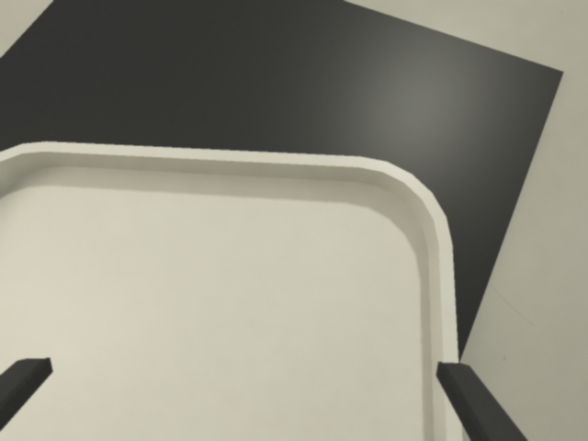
Q1. Is it the surface at (153, 302) or the surface at (310, 30) that's farther from the camera?
A1. the surface at (310, 30)

Q2. Find the depth of the tray at (224, 296).
A2. about 19.4 centimetres

Q3. The surface at (186, 435) — depth?
A3. about 17.3 centimetres

Q4. quick q: the surface at (327, 57) farther from cam than the surface at (172, 344)?
A4. yes

Q5. Please tell me the depth of the surface at (186, 404) as seen from the camera.
A5. about 17.8 centimetres

Q6. If you stretched a string from the tray at (224, 296) straight to the surface at (327, 57), how long would it be?
A6. about 16.7 centimetres

Q7. Can you tell how far the surface at (343, 279) is from the camera?
A7. about 19.3 centimetres

